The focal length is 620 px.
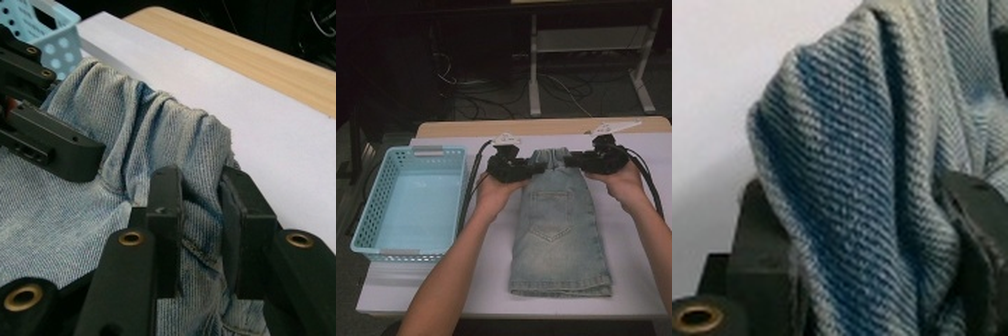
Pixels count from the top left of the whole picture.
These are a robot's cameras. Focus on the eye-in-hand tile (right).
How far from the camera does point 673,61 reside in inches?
11.37

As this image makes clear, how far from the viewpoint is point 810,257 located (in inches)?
3.44

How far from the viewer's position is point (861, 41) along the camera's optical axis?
9.0 cm

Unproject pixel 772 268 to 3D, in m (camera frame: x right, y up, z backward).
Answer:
(-0.009, -0.013, -0.078)

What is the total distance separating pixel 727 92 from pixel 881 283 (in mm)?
209

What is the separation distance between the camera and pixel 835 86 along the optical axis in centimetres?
8.8

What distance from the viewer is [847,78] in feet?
0.29

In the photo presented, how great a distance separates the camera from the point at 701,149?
252 millimetres

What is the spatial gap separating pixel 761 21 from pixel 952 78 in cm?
24.2

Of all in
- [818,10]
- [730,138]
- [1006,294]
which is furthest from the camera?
[818,10]

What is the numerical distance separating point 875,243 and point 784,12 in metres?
0.28

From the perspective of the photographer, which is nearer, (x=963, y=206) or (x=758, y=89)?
(x=963, y=206)

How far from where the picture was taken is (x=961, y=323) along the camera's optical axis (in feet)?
0.29

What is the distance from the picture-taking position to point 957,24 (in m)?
0.12

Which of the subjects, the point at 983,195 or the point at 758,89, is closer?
the point at 983,195

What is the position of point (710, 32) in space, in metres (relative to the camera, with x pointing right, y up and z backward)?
(-0.066, 0.069, -0.313)

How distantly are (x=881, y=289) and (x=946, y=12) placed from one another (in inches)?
2.17
